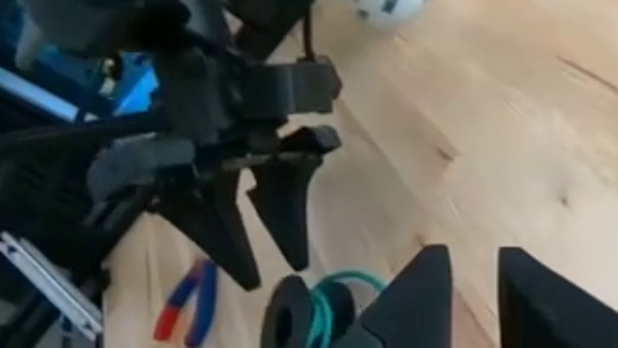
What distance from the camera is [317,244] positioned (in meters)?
0.473

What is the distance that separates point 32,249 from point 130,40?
1.477 ft

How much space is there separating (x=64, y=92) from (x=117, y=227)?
2.795 metres

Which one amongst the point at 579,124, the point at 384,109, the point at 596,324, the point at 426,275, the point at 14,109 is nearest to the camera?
the point at 596,324

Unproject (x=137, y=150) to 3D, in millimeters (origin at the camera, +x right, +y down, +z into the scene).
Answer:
(-89, -13, 343)

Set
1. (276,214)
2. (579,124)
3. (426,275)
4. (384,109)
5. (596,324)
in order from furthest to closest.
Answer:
(384,109)
(276,214)
(579,124)
(426,275)
(596,324)

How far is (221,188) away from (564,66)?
0.736ft

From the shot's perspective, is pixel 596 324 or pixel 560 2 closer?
pixel 596 324

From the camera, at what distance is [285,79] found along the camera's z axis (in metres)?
0.376

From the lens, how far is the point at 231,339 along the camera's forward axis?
19.93 inches

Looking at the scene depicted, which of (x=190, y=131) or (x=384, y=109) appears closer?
(x=190, y=131)

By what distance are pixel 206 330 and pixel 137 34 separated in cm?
27.5

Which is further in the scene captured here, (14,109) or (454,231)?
(14,109)

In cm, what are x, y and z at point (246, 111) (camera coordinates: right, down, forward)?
(-3.7, -4.0, 39.3)

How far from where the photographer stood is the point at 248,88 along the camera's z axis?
391 millimetres

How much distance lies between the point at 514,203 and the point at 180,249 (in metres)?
0.390

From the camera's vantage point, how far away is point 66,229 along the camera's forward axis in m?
0.754

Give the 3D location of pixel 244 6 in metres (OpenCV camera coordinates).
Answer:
(-0.066, -0.179, 0.665)

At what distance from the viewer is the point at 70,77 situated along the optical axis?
3.367 metres

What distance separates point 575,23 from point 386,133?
16.5cm

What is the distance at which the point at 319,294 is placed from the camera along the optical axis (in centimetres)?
40.5

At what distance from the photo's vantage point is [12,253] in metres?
0.728

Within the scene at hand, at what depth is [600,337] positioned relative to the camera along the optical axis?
6.6 centimetres
